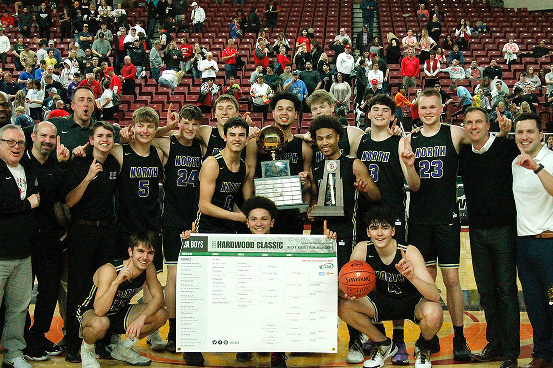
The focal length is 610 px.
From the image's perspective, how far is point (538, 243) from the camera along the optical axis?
4.58 metres

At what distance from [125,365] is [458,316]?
2761 mm

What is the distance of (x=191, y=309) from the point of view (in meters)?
4.71

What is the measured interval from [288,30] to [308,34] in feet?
6.29

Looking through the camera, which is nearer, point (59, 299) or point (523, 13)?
point (59, 299)

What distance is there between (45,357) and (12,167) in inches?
62.4

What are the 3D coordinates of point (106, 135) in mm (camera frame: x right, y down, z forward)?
(-1395, -395, 4980)

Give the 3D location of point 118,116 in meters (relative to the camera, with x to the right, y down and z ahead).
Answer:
(-3.97, -1.69, 15.28)

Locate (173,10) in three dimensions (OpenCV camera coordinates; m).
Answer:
(-3.54, -6.00, 20.97)

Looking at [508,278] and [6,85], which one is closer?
[508,278]

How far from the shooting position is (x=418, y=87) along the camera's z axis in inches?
650

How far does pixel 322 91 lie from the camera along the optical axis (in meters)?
5.60

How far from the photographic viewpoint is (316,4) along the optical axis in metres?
22.6

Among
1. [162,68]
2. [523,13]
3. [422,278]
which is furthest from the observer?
[523,13]

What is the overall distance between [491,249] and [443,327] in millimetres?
1299

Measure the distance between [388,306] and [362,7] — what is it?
56.0 ft

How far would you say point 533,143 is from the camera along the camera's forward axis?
464cm

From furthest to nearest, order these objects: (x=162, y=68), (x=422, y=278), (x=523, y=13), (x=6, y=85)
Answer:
(x=523, y=13)
(x=162, y=68)
(x=6, y=85)
(x=422, y=278)

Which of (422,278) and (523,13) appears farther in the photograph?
(523,13)

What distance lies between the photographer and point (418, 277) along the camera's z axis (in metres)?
4.59

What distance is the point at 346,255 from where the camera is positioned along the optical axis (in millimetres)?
5070

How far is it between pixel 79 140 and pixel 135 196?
753 mm

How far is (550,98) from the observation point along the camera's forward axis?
14.9m
